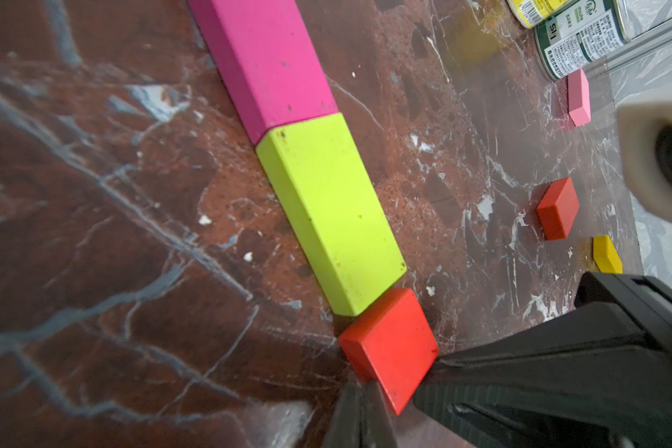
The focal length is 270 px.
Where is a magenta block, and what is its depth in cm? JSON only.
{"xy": [269, 58], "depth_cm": 8.1}
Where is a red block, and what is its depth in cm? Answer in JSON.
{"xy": [391, 348], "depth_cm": 9.5}
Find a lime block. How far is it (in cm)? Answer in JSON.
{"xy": [331, 210], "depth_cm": 8.7}
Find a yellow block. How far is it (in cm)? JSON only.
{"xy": [606, 253], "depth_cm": 30.5}
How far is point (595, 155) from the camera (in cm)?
39.0
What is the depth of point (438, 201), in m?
0.147
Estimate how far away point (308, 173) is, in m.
0.084
